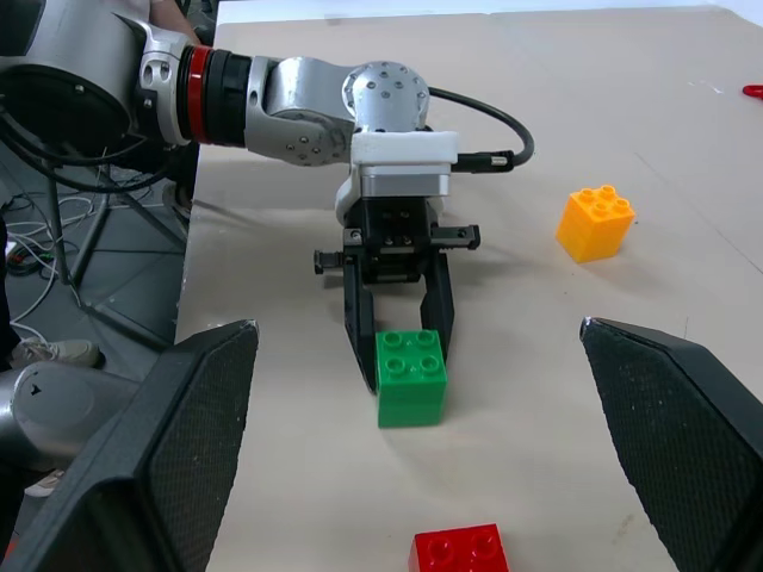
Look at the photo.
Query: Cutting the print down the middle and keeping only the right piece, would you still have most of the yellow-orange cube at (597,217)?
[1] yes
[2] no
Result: 1
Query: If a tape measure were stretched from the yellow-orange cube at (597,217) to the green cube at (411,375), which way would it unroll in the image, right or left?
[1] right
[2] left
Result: 2
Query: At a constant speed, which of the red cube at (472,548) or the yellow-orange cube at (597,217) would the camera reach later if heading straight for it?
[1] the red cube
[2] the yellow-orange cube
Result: 2
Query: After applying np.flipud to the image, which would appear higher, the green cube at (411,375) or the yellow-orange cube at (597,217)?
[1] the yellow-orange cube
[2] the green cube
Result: 2
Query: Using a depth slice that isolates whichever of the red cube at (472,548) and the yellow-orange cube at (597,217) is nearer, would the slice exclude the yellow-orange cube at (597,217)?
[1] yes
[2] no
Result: 1
